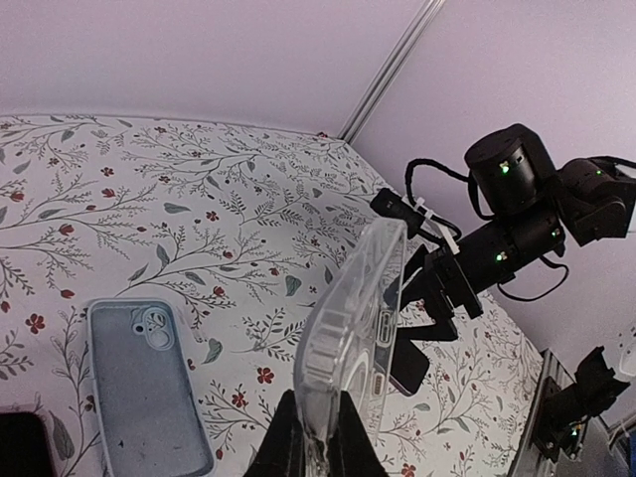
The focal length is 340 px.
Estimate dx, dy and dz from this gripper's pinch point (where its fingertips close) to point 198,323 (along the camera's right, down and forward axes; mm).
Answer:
(-103, 27, 185)

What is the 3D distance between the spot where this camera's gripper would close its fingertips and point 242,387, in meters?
0.188

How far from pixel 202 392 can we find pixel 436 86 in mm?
769

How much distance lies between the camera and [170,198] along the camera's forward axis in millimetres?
373

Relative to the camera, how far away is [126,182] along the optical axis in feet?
1.156

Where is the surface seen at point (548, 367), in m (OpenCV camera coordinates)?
(0.475, 0.272, 0.541)

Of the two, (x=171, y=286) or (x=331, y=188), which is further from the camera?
(x=331, y=188)

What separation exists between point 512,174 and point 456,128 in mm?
520

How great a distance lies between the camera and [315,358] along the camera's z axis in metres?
0.077

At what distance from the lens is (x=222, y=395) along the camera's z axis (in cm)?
24.1

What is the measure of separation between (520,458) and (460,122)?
0.663 metres

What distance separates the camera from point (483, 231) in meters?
0.295

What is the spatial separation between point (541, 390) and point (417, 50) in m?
0.793

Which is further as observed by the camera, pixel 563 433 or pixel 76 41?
pixel 563 433

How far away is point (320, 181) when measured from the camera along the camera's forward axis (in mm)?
599

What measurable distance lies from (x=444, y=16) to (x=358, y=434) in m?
0.879

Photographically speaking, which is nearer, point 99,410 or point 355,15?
point 99,410

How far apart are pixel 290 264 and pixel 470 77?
60.3cm

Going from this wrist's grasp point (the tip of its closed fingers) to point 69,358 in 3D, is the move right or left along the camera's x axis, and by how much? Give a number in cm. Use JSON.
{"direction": "left", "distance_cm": 18.2}

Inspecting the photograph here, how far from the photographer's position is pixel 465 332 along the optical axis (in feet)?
1.584

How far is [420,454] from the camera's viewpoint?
28.0 cm

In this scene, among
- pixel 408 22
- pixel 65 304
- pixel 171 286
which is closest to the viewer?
pixel 65 304

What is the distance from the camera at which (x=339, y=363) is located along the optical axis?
0.253 ft

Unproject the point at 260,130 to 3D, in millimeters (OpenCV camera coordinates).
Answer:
(-106, -201, 636)

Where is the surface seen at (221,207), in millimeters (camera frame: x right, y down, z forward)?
(-116, -33, 408)

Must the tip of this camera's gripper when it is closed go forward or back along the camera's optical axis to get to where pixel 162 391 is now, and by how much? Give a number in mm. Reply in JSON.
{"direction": "forward", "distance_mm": 120}

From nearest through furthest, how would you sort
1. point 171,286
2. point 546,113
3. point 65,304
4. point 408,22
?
point 65,304 → point 171,286 → point 546,113 → point 408,22
